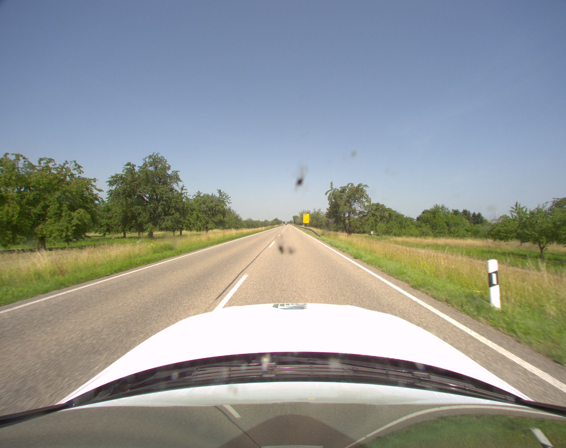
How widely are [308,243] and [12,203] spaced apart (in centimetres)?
2050

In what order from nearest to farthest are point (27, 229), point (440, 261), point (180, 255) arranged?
point (440, 261)
point (180, 255)
point (27, 229)

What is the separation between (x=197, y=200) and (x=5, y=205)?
124 feet

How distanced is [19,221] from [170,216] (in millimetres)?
15725

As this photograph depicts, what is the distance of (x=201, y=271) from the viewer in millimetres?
6919

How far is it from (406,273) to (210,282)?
5.51m

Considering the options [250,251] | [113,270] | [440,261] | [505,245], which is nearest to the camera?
[113,270]

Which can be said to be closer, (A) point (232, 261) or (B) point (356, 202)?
(A) point (232, 261)

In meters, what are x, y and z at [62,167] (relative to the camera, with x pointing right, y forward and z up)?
(-18.33, 17.31, 4.48)

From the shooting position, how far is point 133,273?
6.64 m

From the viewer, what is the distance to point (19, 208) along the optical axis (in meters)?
14.4

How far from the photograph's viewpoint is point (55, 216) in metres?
16.4

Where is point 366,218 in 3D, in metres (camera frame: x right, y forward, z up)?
(10.28, 27.45, 0.53)

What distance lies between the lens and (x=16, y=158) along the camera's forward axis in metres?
14.4

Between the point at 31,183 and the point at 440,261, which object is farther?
the point at 31,183

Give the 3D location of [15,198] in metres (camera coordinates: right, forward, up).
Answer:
(-18.33, 14.31, 1.64)

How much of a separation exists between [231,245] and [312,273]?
32.2ft

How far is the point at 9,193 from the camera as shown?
14.4 meters

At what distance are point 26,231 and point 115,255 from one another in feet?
42.8

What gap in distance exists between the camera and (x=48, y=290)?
4.90 metres

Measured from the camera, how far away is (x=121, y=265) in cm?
727

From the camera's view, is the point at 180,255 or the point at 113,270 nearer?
the point at 113,270

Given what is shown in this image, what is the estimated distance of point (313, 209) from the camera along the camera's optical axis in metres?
63.9
